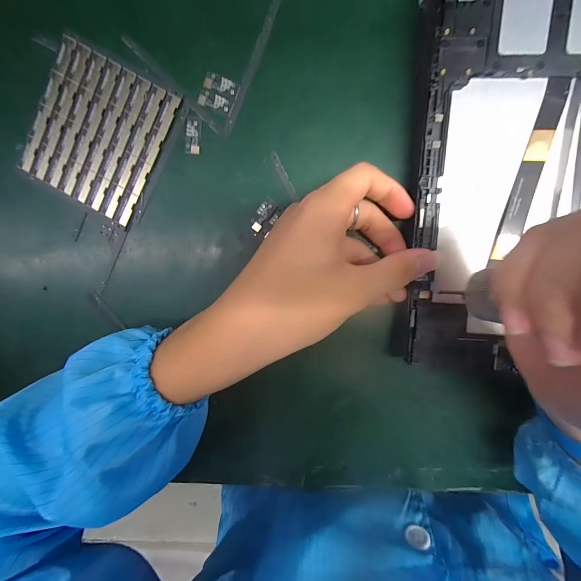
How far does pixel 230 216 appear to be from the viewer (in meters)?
0.222

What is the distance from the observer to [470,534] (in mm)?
250

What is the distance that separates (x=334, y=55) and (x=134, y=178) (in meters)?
0.170

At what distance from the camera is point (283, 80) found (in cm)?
20.6

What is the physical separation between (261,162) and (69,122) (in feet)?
0.488

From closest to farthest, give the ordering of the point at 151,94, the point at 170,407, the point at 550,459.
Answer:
the point at 170,407
the point at 550,459
the point at 151,94

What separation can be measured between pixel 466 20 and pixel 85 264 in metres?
0.310

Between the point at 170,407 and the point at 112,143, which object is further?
the point at 112,143

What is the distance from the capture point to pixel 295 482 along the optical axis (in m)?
0.245

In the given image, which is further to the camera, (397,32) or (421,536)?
(421,536)

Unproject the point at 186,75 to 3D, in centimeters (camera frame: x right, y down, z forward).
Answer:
(-7.5, -15.5, 20.8)

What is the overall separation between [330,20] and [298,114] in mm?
63

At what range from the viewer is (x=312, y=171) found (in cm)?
21.5

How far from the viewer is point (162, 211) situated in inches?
8.84

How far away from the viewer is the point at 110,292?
0.773 feet

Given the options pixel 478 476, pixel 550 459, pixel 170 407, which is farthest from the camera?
pixel 478 476

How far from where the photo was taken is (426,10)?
17.3 cm

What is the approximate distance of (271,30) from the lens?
20.3cm

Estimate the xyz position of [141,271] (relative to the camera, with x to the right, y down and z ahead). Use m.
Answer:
(-0.120, -0.015, 0.235)

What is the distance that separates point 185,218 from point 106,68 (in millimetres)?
119

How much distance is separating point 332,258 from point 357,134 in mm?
111

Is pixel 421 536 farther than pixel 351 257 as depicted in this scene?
Yes

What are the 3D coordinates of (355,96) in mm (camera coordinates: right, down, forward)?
(45, -137, 204)
